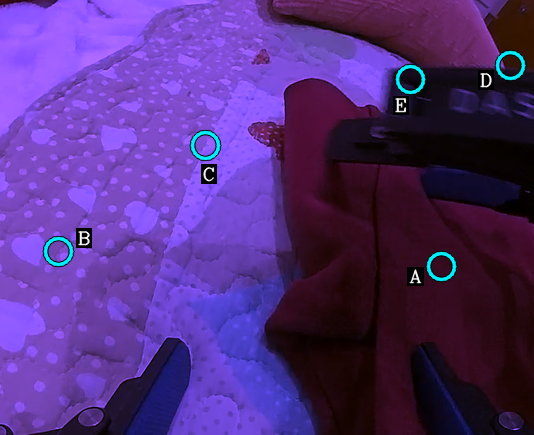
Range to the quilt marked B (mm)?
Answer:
111 mm
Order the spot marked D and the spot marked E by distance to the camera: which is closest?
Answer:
the spot marked E
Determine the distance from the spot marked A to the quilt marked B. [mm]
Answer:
151 mm
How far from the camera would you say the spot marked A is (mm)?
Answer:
140 mm
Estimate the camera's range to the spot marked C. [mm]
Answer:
179 mm
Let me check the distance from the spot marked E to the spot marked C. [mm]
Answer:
112 mm
